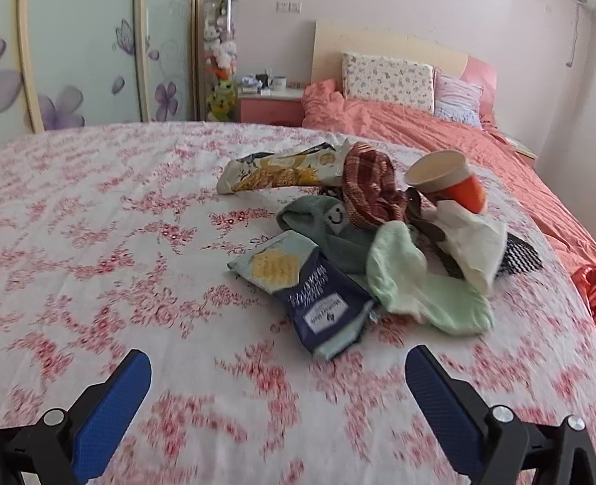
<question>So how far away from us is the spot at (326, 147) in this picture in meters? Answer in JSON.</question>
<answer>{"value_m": 0.297}</answer>
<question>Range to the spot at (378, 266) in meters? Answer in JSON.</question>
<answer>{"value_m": 0.202}</answer>
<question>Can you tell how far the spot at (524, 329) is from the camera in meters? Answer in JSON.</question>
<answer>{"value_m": 0.223}</answer>
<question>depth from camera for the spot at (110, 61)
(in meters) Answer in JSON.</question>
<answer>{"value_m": 1.058}</answer>
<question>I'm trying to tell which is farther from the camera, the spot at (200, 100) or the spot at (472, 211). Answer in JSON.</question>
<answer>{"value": "spot at (200, 100)"}</answer>
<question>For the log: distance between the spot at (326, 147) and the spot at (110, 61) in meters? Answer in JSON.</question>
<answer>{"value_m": 1.402}</answer>
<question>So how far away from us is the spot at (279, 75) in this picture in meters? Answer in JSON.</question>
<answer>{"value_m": 2.133}</answer>
